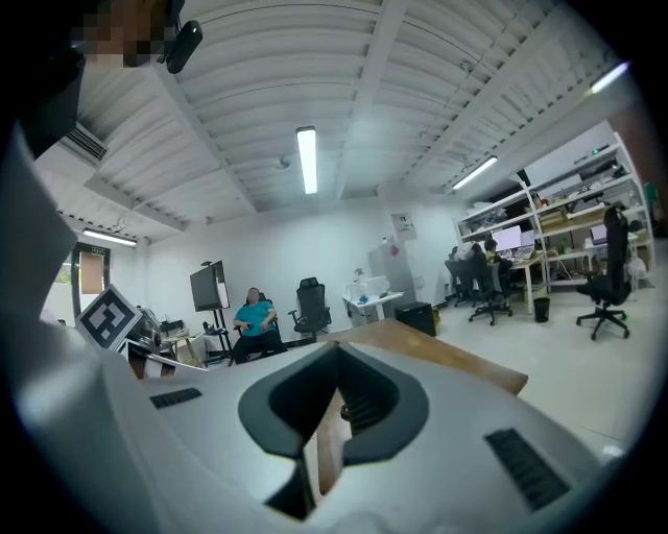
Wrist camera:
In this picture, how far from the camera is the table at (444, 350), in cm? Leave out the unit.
50.2

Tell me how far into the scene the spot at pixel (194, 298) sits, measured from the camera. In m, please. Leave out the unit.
2.120

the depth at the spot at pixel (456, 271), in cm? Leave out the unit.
236.4

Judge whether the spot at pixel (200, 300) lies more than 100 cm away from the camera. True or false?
True

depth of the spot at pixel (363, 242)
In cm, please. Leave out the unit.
278.8

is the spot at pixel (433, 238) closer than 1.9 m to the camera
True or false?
False

